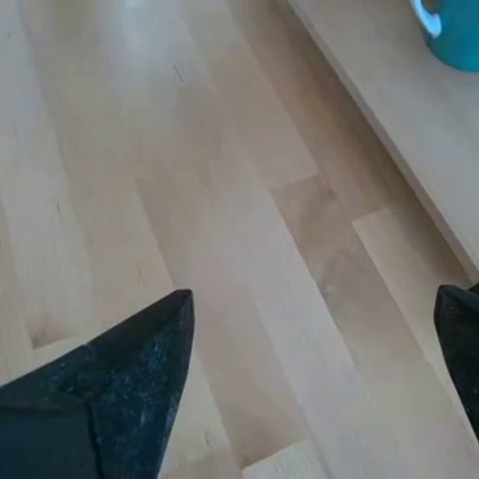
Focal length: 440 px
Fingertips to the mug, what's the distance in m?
0.312 m.

